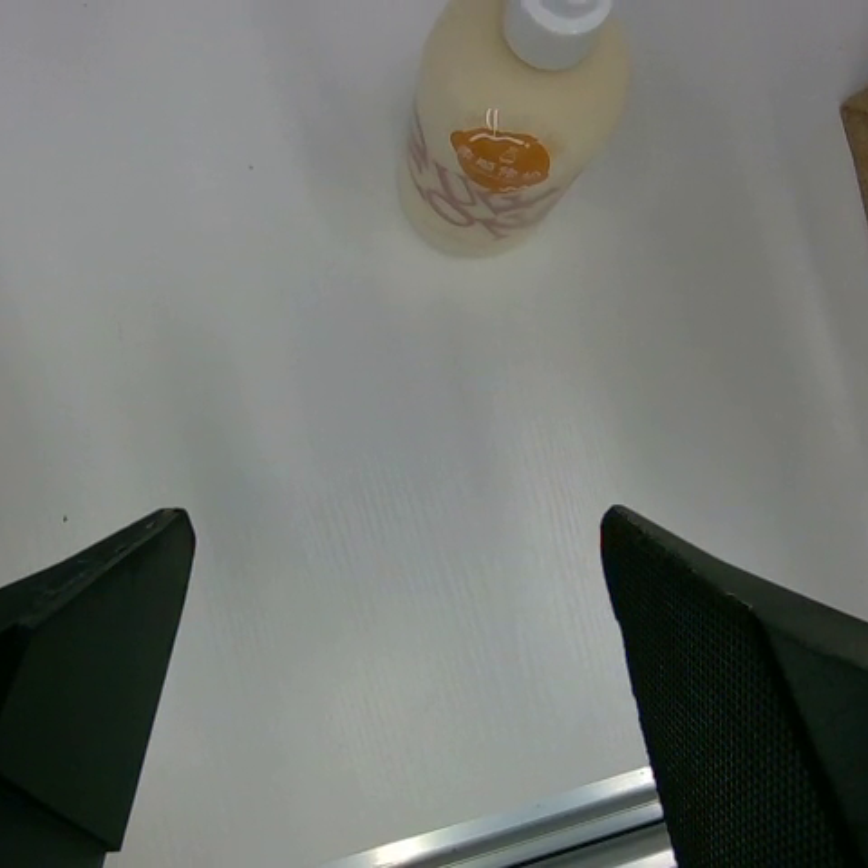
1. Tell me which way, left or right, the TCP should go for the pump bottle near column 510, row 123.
right
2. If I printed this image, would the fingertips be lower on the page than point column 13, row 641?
no
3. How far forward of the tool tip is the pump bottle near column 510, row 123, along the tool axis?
approximately 15.3 cm
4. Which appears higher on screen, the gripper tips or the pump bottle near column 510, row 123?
the pump bottle near column 510, row 123
